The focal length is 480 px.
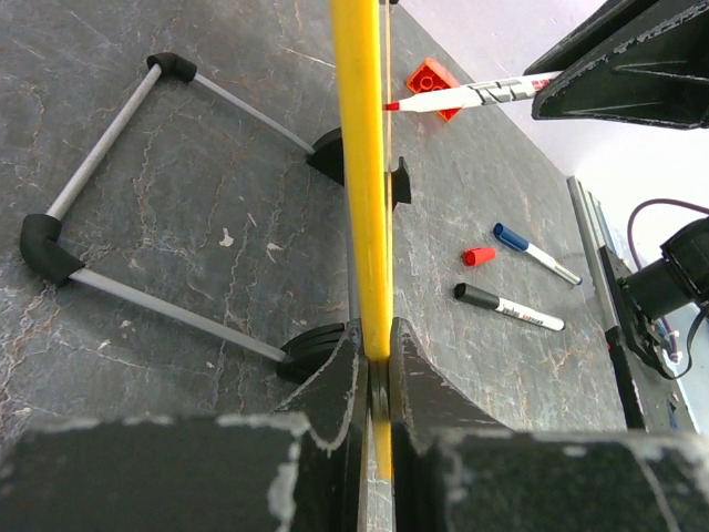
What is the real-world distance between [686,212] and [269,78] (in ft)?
2.638

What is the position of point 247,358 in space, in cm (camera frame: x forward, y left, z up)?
(19.6, 4.3, -3.7)

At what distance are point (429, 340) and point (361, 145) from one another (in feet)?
0.726

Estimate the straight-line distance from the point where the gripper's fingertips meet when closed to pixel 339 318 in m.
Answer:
0.095

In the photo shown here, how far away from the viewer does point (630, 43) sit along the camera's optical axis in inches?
7.47

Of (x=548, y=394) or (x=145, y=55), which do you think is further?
(x=548, y=394)

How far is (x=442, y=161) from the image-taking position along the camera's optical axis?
449 mm

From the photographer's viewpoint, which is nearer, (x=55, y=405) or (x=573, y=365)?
(x=55, y=405)

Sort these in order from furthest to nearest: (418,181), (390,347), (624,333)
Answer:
1. (624,333)
2. (418,181)
3. (390,347)

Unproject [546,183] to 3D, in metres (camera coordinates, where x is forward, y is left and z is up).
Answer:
(0.660, -0.272, 0.117)

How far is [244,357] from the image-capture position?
196mm

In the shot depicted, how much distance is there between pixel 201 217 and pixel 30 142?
67 millimetres

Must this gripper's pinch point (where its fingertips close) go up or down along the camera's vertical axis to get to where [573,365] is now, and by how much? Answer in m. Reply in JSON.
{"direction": "down", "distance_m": 0.064}

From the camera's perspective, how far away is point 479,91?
0.685ft

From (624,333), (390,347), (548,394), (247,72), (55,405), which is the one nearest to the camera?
(390,347)

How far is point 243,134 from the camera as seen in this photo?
0.275 metres

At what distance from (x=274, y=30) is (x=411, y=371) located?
13.69 inches

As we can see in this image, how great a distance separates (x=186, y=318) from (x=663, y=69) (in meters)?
0.224

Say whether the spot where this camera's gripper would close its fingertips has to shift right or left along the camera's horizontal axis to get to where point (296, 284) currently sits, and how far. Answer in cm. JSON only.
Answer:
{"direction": "left", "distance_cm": 3.6}

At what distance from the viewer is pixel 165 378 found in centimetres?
17.1

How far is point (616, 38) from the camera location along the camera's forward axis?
0.193 metres

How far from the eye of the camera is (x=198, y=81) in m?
0.273

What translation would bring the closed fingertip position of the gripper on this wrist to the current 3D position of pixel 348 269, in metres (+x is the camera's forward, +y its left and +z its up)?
(0.120, 0.012, 0.017)

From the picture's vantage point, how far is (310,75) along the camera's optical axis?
36.9cm

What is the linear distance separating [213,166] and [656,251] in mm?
887

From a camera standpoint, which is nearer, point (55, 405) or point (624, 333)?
point (55, 405)

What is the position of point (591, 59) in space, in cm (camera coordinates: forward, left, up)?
(19.7, -10.1, 8.8)
